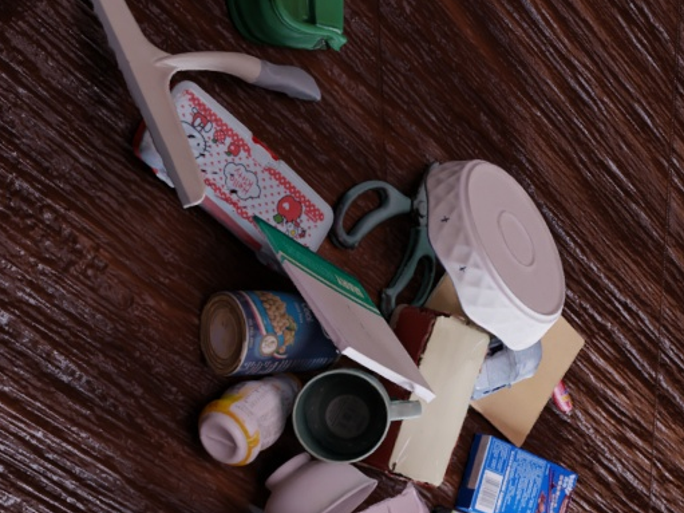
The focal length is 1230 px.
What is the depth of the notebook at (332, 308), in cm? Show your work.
Endpoints: (255, 216), (429, 401)
Physical size ≈ 22.2 cm
Apparent size = √((429 - 255)² + (401 - 216)²) = 254 px
Depth = focal length × physical size / apparent size = 1230 × 22.2 / 254 = 107.5 cm
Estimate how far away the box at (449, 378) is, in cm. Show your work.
Endpoints: (446, 315), (394, 475)
Physical size ≈ 16.6 cm
Apparent size = √((446 - 394)² + (475 - 315)²) = 168 px
Depth = focal length × physical size / apparent size = 1230 × 16.6 / 168 = 121.5 cm
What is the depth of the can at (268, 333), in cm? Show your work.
Endpoints: (201, 349), (333, 343)
Physical size ≈ 11.8 cm
Apparent size = √((333 - 201)² + (349 - 343)²) = 132 px
Depth = focal length × physical size / apparent size = 1230 × 11.8 / 132 = 110.0 cm
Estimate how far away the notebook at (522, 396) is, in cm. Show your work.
Endpoints: (427, 300), (560, 383)
Physical size ≈ 16.8 cm
Apparent size = √((560 - 427)² + (383 - 300)²) = 157 px
Depth = focal length × physical size / apparent size = 1230 × 16.8 / 157 = 131.6 cm
